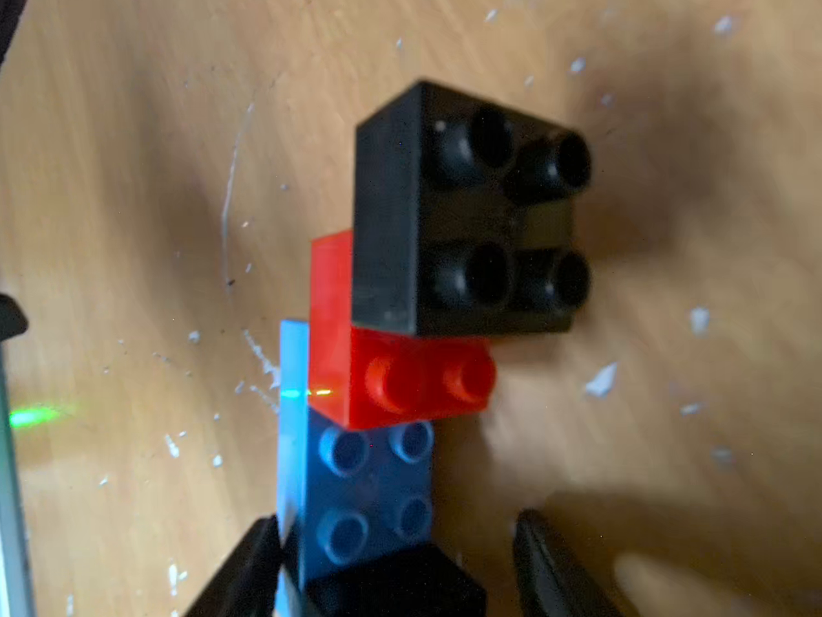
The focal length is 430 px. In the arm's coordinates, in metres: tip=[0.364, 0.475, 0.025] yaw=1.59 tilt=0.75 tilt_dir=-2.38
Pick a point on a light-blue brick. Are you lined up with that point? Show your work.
Light-blue brick: at (364, 483)
Where the gripper would land if it went straight down: (387, 538)
Offset right in the picture: about 0.000 m
Offset up in the picture: about 0.014 m
Picture right, in the arm's axes = (cos(yaw), sin(yaw)) = (cos(1.59), sin(1.59)) = (-0.019, 1.000)
Picture up, in the arm's axes = (-sin(yaw), cos(yaw)) = (-1.000, -0.019)
Move = offset right * picture right + offset up * picture up = 0.000 * (-0.019, 1.000) + 0.014 * (-1.000, -0.019) = (-0.014, 0.000) m
Goal = tip + move = (0.364, 0.475) + (-0.014, 0.000) = (0.350, 0.475) m
Distance to move = sqrt((-0.014)^2 + 0.000^2) = 0.014 m
Lined up (within 0.02 m)? 0.014 < 0.02, so yes
